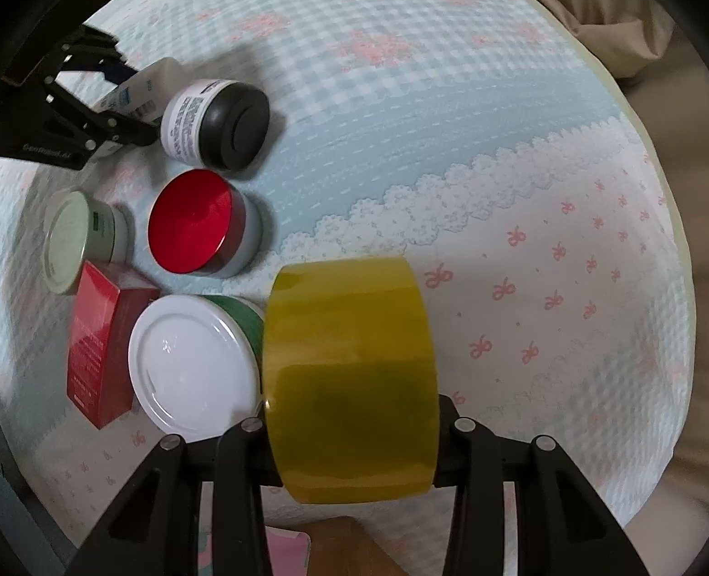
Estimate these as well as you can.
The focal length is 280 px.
Operator: The yellow tape roll: more than 4 cm from the lens or not? (Use 'skip' if it's out of view.)
Robot: yep
Operator: Need depth of the spot at pixel <241, 296> from the camera. Report lengths in cm.
Robot: Estimated at 14.9 cm.
Operator: I want to know how far the spot at pixel <159, 395> is from the spot at pixel <579, 327>. Report lengths in cm.
Robot: Straight line: 25.9 cm.
Operator: Give the pixel coordinates of a white-lidded green jar. (Use 'skip' if it's out of view.)
Robot: <196, 364>
